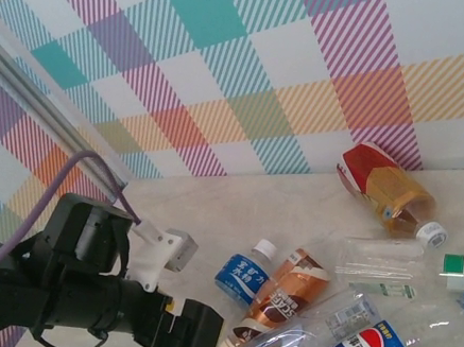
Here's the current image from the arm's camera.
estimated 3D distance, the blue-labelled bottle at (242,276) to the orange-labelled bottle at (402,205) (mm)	215
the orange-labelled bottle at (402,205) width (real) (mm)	60
